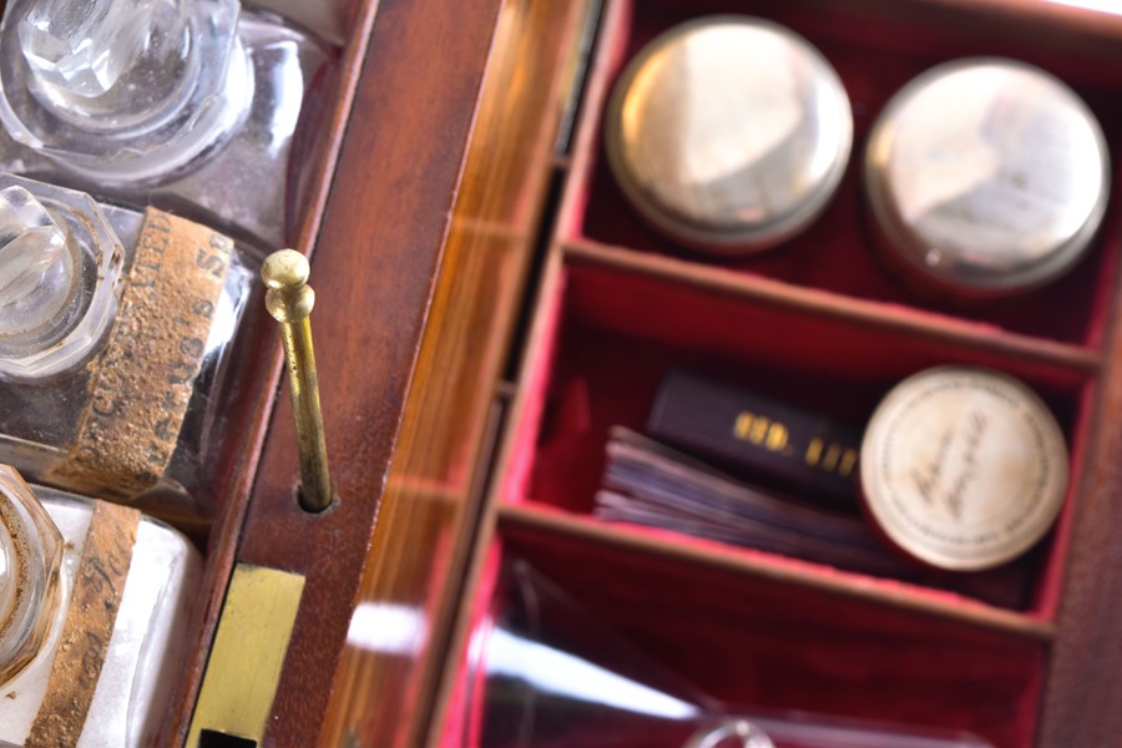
Input: What distance separates the brass pin at pixel [301, 369] from the camera? Round it. Tell me briefly.
Output: Approximately 25 centimetres.
